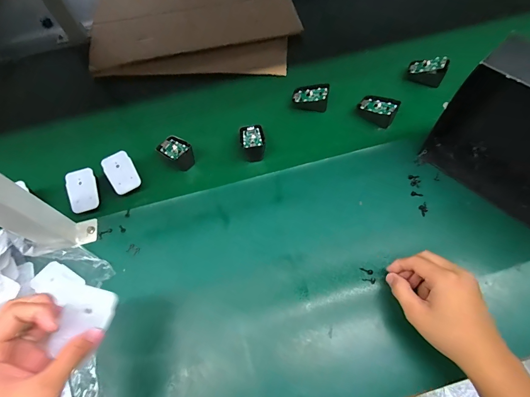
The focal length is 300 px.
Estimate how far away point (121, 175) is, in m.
0.495
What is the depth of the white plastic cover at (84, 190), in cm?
48.6
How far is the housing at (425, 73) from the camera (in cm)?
58.0
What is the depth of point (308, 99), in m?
0.553
